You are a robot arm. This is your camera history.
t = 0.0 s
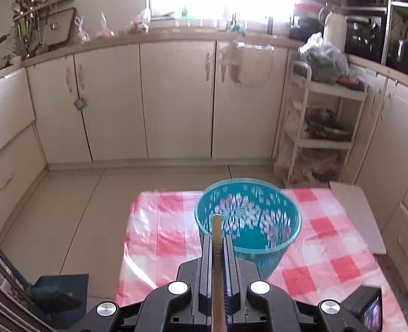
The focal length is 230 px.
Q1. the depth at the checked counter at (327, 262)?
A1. 37.3 centimetres

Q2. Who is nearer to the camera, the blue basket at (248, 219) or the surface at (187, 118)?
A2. the blue basket at (248, 219)

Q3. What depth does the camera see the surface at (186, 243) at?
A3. 41.9 centimetres

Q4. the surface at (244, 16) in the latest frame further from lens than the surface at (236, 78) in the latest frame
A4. yes

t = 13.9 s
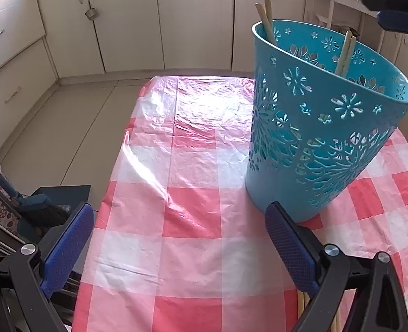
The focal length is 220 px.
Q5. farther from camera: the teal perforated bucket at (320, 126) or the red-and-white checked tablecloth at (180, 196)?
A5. the red-and-white checked tablecloth

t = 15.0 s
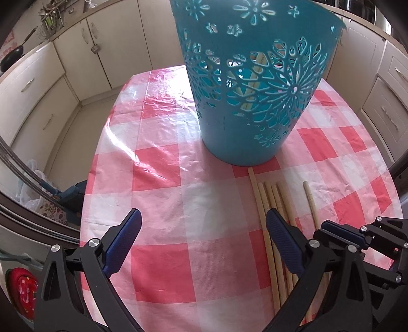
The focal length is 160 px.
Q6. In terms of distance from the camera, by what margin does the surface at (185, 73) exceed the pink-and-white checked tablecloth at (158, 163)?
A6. 11.1 centimetres

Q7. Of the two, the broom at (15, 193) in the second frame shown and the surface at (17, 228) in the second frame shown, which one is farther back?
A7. the surface at (17, 228) in the second frame shown

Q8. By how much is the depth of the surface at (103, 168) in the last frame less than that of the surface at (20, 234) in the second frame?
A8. 32.4 centimetres

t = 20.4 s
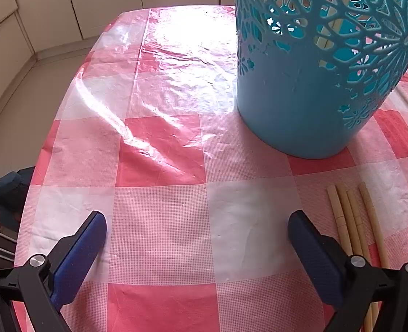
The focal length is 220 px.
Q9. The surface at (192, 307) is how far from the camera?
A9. 9.4 centimetres

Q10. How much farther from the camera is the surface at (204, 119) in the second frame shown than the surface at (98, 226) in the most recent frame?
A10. 19.5 centimetres

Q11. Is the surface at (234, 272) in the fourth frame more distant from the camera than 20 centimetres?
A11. no

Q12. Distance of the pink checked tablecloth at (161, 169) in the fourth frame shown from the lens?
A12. 13.5 centimetres

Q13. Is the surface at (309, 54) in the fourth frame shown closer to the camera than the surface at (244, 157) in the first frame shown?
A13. yes

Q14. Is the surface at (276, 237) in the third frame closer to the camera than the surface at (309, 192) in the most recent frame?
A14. yes

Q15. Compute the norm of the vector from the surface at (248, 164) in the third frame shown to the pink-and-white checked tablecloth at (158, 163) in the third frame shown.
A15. 9.9 centimetres

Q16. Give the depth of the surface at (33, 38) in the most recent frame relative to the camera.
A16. 85.5 centimetres

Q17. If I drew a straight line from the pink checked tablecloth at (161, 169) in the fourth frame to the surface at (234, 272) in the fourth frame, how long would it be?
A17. 7.3 centimetres

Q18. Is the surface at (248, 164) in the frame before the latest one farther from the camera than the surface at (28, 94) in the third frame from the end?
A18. no

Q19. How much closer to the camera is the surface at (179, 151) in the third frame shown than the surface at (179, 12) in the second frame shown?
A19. 66.9 centimetres

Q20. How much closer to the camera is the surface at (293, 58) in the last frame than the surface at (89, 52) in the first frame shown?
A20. 88.7 centimetres

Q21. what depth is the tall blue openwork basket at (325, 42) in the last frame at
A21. 7.0 centimetres

